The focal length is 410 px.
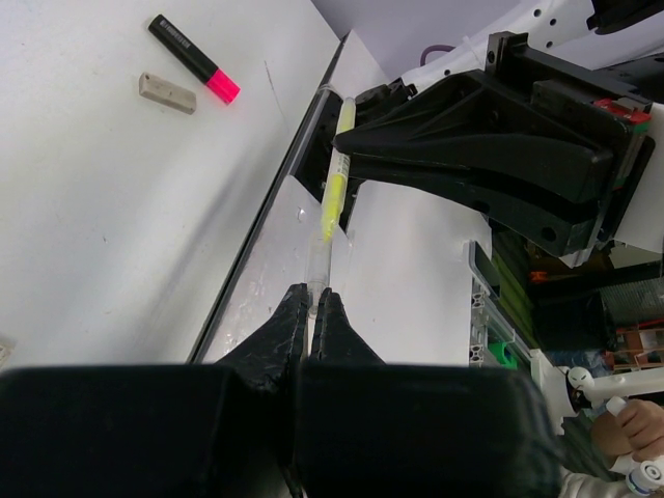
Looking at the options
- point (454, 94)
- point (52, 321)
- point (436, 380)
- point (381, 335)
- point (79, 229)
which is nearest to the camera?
point (436, 380)

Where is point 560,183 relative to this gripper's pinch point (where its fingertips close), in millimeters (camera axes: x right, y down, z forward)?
(96, -44, 10)

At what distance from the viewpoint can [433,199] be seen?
834mm

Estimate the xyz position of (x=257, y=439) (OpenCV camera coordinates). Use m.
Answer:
(-0.010, 0.025, 0.054)

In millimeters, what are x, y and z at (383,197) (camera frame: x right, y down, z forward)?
(86, -92, 681)

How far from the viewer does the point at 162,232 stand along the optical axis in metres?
0.361

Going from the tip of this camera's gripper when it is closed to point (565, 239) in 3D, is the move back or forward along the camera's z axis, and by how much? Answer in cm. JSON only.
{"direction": "forward", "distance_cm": 2.1}

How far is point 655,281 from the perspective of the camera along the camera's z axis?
3.573 meters

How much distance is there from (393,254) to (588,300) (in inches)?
152.06

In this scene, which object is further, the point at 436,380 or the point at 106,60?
the point at 106,60

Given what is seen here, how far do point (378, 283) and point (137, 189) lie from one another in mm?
362

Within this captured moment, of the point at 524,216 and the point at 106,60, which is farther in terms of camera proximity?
the point at 106,60

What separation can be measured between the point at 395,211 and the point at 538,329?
3.854 metres

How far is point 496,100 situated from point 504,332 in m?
0.796

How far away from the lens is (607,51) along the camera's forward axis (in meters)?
0.647

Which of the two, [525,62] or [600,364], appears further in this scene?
[600,364]

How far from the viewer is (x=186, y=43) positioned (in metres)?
0.419

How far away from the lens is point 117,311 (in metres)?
0.316

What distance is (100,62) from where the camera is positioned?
0.357 meters

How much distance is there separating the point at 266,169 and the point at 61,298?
261 millimetres

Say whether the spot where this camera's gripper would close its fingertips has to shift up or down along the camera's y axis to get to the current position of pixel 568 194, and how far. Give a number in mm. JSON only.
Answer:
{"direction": "up", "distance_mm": 40}

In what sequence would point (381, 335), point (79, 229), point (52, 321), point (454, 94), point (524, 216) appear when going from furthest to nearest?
point (381, 335), point (79, 229), point (52, 321), point (454, 94), point (524, 216)

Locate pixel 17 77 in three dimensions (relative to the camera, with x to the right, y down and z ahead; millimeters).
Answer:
(-237, -132, 304)

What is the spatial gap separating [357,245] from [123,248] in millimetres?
334

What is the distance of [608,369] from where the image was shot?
368.3cm

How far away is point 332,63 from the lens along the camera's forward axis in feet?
2.184

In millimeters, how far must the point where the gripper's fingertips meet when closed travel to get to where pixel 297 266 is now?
327
